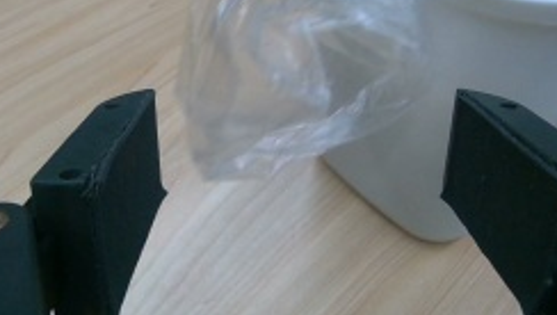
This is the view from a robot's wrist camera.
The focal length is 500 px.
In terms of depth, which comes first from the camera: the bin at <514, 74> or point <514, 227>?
Point <514, 227>.

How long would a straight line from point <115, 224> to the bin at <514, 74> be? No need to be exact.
Roughly 14 cm.

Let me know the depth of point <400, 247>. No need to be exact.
Roughly 26 cm.

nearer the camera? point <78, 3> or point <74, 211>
Point <74, 211>.

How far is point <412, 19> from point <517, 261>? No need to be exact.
Roughly 9 cm.

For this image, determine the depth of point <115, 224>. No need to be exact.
Roughly 8 cm.

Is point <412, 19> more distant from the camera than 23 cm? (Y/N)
N.

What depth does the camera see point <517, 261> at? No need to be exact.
Roughly 9 cm.

